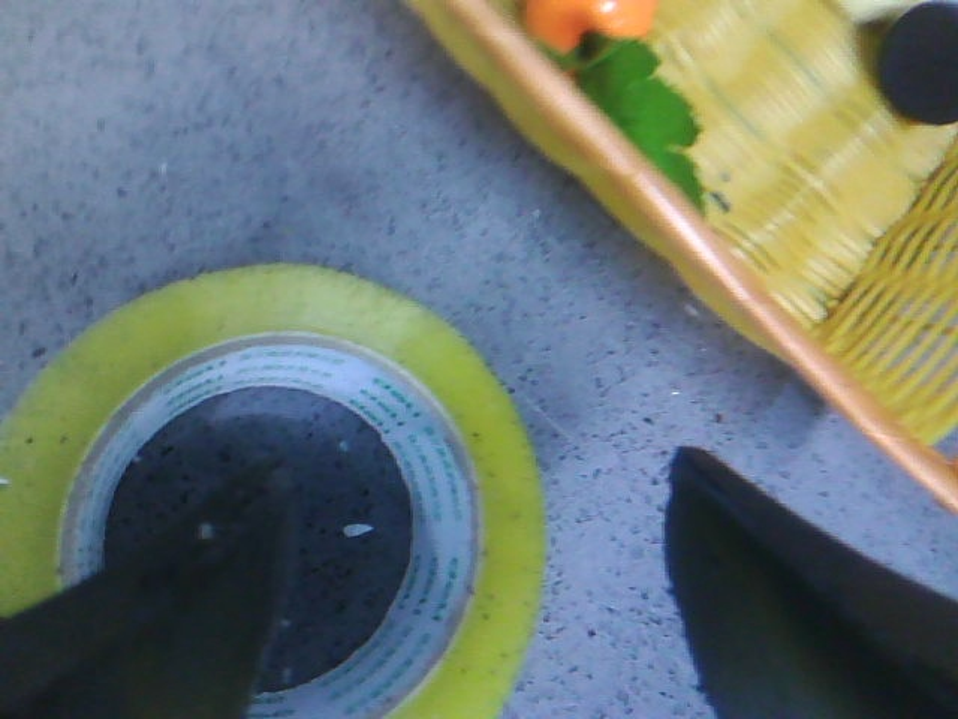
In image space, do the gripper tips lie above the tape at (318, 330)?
No.
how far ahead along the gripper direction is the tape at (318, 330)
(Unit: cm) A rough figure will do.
5 cm.
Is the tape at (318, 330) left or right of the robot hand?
Left.
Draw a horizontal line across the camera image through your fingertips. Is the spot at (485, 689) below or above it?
Below.
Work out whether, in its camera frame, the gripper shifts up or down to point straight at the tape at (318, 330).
Up.
